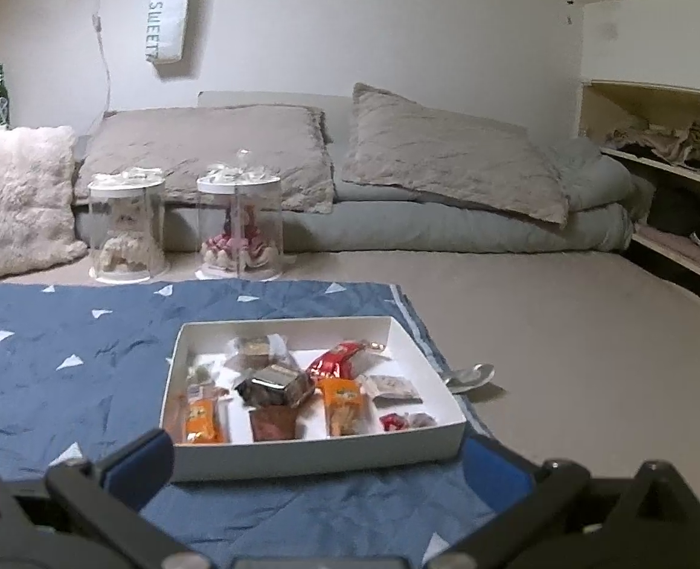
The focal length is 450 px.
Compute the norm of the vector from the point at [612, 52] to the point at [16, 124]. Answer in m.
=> 2.157 m
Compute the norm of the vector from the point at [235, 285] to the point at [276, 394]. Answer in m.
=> 0.388 m
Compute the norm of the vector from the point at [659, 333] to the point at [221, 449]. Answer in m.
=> 0.977 m
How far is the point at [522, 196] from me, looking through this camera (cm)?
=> 124.9 cm
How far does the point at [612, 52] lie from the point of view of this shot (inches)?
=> 51.3 in
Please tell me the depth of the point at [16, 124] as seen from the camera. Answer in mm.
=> 1185 mm
